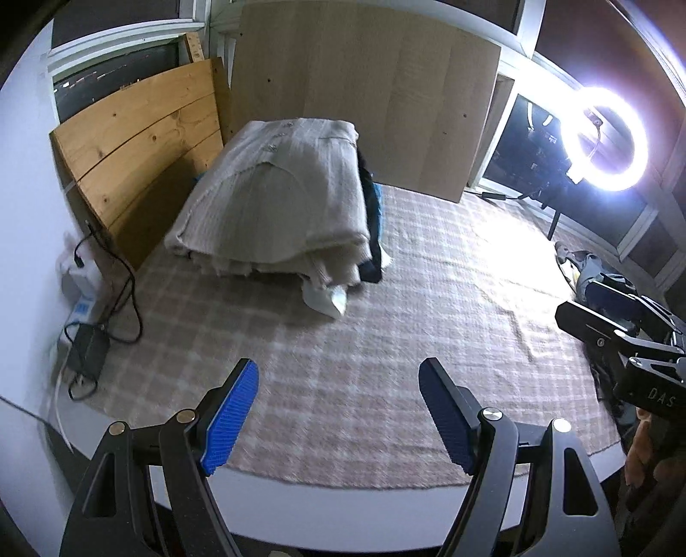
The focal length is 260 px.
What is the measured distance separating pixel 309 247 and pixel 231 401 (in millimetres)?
171

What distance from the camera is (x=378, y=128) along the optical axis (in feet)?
1.50

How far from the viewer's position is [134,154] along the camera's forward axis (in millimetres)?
272

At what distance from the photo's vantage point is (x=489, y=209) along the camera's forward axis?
21.69 inches

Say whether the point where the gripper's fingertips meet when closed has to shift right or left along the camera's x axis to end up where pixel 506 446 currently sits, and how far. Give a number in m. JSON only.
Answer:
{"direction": "right", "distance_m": 0.047}

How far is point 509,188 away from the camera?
2.009ft

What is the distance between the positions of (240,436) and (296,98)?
0.57 meters

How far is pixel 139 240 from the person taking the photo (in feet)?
1.06

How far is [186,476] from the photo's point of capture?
0.04 metres

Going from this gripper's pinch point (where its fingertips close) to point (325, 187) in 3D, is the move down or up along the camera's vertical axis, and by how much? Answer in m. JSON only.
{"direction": "up", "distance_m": 0.134}

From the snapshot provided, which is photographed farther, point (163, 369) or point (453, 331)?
point (453, 331)

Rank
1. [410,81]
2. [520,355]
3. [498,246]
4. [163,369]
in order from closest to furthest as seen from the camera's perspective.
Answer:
[163,369] < [520,355] < [410,81] < [498,246]

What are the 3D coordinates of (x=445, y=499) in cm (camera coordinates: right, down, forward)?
(11.5, 22.9, 19.8)

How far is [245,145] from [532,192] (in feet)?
2.42

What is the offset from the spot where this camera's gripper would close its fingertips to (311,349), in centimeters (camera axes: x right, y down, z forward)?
(-3.1, 3.6, 16.3)

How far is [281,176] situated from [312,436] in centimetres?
28.0

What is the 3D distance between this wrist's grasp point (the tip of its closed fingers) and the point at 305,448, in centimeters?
16.1

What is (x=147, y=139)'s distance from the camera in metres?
0.29

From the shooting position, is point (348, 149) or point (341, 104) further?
point (341, 104)

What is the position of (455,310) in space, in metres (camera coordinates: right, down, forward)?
(0.168, 0.032, 0.352)

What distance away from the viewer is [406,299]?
0.35 metres

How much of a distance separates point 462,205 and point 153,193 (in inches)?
24.51

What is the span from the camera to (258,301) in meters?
0.32

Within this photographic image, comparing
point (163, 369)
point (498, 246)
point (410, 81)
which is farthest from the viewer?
point (498, 246)

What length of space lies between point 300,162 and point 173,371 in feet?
0.92

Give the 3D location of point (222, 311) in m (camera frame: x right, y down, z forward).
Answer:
(-0.146, 0.030, 0.307)

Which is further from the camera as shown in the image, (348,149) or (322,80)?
(322,80)
